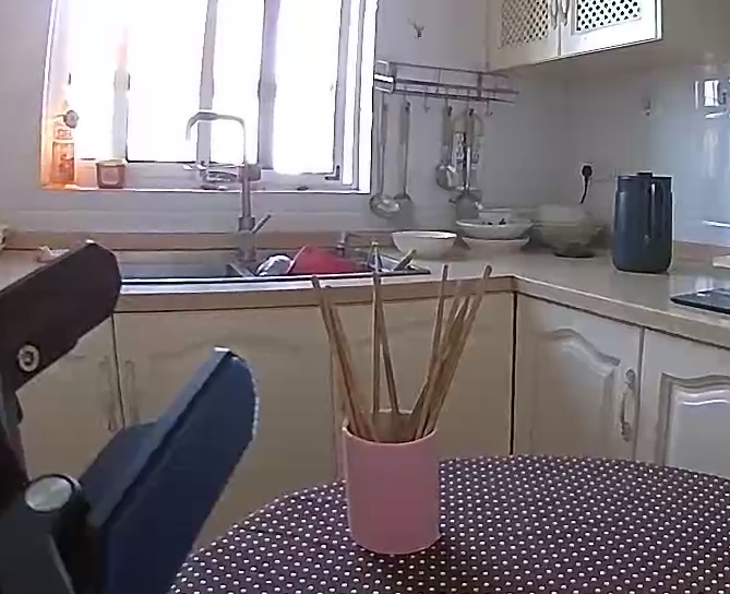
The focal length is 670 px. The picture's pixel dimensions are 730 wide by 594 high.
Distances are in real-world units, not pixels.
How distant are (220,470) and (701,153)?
6.105 feet

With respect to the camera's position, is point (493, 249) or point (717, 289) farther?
point (493, 249)

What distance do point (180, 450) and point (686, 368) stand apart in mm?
1113

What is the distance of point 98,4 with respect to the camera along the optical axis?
1.687 m

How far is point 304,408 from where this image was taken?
4.507ft

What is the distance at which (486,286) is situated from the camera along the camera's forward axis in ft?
4.860

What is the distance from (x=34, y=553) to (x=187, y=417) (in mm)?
35

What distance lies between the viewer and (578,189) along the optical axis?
85.35 inches

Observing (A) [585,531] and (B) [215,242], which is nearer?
(A) [585,531]

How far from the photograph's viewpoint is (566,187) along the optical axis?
7.168 ft

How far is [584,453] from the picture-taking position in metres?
1.339

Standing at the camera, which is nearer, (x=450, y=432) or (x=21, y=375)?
(x=21, y=375)

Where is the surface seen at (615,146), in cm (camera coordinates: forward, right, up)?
(197.5, 78.8, 46.5)

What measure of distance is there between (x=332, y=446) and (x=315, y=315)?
0.936ft

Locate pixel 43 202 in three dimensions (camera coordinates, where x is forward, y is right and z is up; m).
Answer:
(1.637, -0.867, 0.205)

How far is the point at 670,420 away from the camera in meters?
1.098

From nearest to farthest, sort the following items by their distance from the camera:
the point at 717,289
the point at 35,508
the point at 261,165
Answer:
the point at 35,508 → the point at 717,289 → the point at 261,165

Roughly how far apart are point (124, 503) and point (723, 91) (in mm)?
1845

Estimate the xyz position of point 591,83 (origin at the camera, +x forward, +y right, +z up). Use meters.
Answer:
(2.023, 0.735, 0.691)

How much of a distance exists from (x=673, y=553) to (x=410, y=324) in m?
0.933

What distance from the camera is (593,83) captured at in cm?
202.3

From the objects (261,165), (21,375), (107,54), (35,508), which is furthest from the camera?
(261,165)

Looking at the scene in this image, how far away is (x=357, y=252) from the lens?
1.828 m
